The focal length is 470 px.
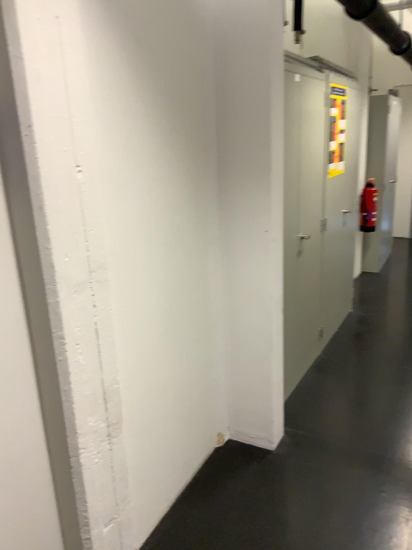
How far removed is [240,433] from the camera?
2.48 meters

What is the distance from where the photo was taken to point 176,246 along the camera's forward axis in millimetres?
1974

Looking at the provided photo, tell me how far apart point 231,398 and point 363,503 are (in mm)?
771

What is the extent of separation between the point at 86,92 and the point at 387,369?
8.70 ft

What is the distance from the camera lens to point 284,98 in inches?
95.6

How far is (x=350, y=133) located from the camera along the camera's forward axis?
3828 millimetres

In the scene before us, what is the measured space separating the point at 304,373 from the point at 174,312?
4.73ft

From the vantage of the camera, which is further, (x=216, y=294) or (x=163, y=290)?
(x=216, y=294)

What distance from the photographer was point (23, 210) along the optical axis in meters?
1.31

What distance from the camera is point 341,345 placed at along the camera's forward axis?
11.7 ft

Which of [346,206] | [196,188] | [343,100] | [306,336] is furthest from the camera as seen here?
[346,206]

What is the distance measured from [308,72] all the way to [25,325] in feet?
7.21

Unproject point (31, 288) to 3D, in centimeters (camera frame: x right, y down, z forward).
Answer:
(-51, 4, 138)

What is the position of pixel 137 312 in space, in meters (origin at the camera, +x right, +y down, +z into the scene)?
(-0.26, 0.14, 1.76)

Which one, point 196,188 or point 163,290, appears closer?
point 163,290

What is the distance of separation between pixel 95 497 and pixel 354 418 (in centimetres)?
158

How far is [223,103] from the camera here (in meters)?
2.06

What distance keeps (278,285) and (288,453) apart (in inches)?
34.1

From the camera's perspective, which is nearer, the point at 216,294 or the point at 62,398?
the point at 62,398

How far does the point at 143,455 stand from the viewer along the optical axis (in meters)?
1.89

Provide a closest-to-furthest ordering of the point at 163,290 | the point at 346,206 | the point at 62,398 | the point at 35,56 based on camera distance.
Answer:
the point at 35,56
the point at 62,398
the point at 163,290
the point at 346,206

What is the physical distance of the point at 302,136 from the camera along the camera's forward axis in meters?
2.72

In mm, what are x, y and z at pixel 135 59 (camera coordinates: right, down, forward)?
(-243, -739, 1596)
